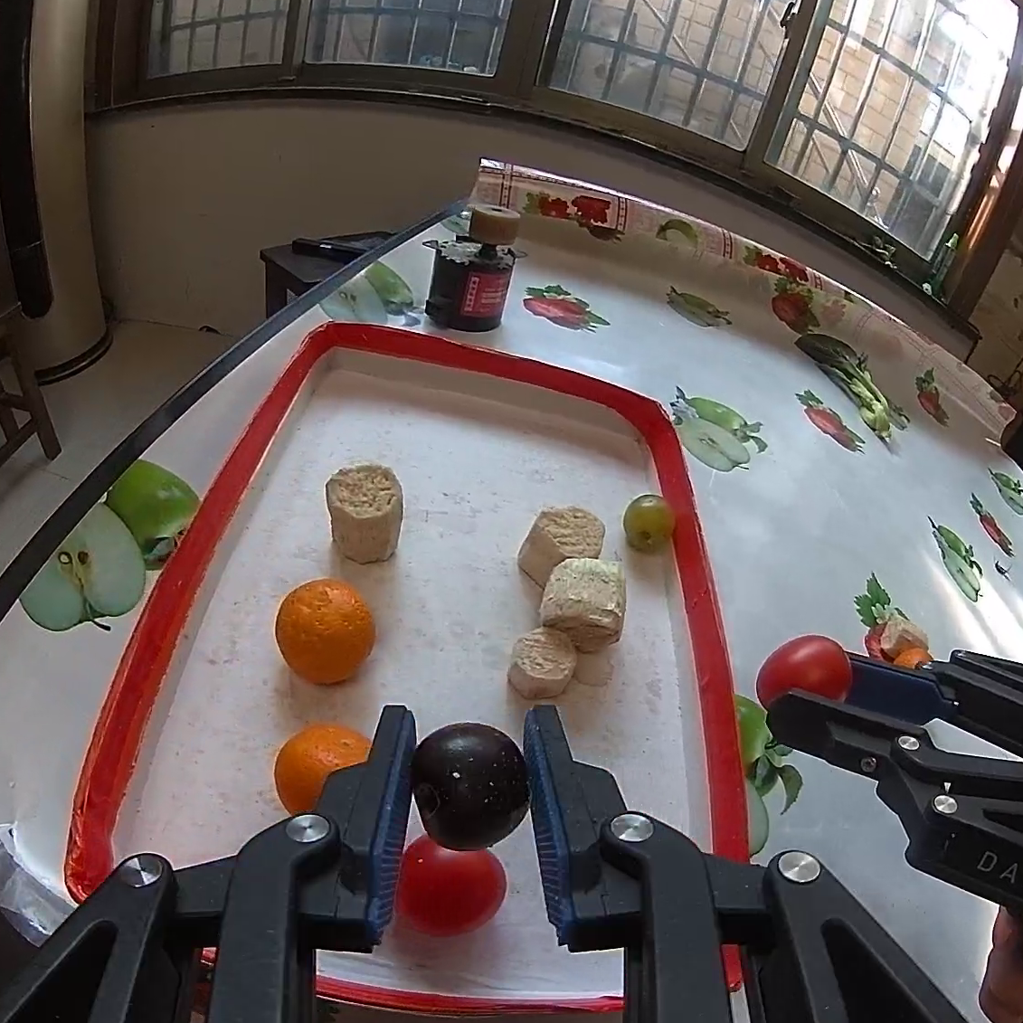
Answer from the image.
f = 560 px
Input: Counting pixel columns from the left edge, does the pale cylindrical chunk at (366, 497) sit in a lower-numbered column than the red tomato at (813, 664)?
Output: yes
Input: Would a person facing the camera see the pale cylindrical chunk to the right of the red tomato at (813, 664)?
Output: yes
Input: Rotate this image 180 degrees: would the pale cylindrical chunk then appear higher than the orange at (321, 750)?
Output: no
